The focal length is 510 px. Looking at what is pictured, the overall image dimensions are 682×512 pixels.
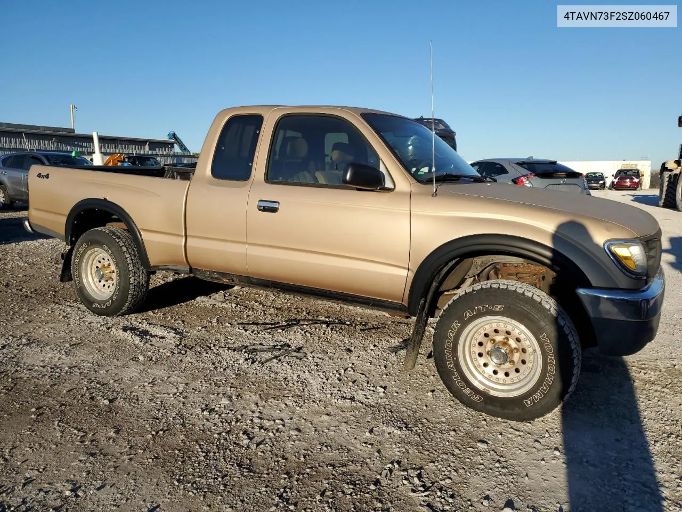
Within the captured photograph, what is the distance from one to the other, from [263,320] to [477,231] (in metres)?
2.49

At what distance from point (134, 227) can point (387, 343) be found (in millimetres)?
2511

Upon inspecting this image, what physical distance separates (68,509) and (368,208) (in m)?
2.40

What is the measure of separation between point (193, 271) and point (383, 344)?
5.92 ft

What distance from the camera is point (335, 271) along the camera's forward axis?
12.2 feet

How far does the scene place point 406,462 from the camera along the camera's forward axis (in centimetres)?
262

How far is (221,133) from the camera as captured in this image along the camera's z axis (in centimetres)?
444

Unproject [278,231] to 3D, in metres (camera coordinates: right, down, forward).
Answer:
(-0.48, -0.19, 3.93)

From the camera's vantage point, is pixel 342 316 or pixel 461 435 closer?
pixel 461 435

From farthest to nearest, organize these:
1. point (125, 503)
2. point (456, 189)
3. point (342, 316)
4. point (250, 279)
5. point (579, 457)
point (342, 316), point (250, 279), point (456, 189), point (579, 457), point (125, 503)

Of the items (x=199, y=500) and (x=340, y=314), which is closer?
(x=199, y=500)

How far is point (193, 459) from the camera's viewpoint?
2.62 metres

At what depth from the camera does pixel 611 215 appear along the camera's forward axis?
3145mm

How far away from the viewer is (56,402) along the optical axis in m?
3.19

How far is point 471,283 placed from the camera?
384 centimetres

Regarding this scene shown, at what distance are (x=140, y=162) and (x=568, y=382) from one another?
19.1 m

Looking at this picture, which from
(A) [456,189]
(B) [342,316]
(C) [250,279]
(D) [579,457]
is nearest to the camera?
(D) [579,457]

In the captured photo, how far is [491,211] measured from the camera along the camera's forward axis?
10.4 ft

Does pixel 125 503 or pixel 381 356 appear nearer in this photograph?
pixel 125 503

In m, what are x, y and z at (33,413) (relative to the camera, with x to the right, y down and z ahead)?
(-1.84, 0.94, 3.06)

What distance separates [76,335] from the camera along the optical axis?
443cm

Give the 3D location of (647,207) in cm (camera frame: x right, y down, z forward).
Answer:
(1122, -177, 1866)

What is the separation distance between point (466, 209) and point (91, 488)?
256cm
